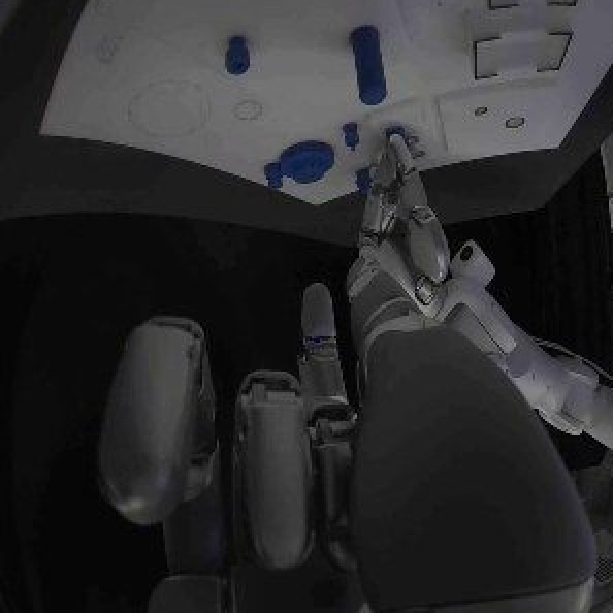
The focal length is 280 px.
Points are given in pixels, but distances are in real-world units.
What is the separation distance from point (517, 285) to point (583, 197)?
563 mm

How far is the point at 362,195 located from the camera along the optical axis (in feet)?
1.541

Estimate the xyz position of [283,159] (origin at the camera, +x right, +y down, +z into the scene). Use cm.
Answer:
(-2.9, -12.9, 30.0)

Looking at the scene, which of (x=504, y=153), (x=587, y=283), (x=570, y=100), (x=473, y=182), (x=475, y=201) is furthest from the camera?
(x=587, y=283)

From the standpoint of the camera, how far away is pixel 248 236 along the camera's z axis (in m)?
0.534

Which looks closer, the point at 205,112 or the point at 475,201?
the point at 205,112

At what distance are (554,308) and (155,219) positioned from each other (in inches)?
59.21

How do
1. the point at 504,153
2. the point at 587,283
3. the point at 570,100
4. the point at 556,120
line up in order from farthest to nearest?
the point at 587,283
the point at 504,153
the point at 556,120
the point at 570,100

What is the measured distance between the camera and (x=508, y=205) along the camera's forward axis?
0.545 meters

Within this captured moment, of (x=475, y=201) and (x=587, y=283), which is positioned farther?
(x=587, y=283)

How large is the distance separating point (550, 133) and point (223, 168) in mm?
384

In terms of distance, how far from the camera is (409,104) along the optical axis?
228 mm

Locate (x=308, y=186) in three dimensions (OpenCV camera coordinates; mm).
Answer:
(-1, -140, 402)

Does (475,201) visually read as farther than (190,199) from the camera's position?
Yes

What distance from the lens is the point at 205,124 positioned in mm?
227

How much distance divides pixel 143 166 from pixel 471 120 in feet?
1.087

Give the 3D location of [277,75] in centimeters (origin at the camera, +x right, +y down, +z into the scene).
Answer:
(-2.6, -12.8, 17.5)

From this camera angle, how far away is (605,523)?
1.141m

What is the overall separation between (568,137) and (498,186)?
0.210m

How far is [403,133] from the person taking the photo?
27.0 centimetres

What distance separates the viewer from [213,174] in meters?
0.319

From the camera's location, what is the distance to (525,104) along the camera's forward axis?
0.631ft

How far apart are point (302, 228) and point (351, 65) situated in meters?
0.440
